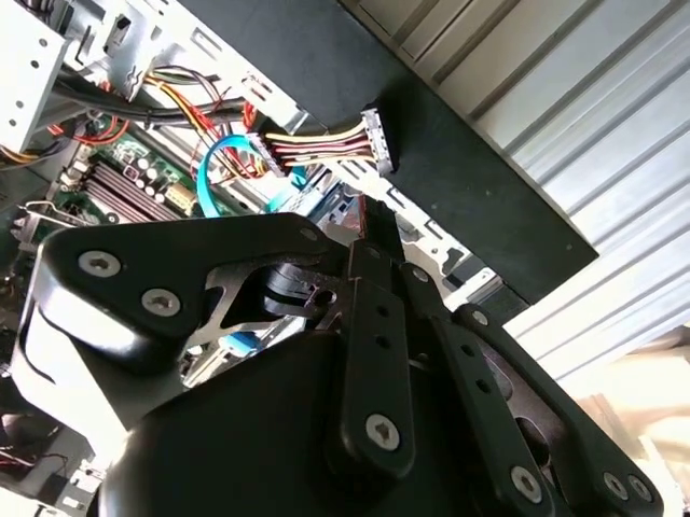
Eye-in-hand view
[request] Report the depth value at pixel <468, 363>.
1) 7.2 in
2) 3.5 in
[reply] 2
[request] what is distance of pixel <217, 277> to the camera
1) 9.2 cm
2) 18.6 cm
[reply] 1
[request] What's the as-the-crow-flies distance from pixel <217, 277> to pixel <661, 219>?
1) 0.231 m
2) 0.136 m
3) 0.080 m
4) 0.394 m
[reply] 4
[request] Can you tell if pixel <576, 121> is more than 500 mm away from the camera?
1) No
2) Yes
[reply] 1
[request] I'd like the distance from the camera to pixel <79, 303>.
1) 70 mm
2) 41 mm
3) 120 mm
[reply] 1
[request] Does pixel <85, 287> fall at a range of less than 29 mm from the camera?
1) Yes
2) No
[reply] 2
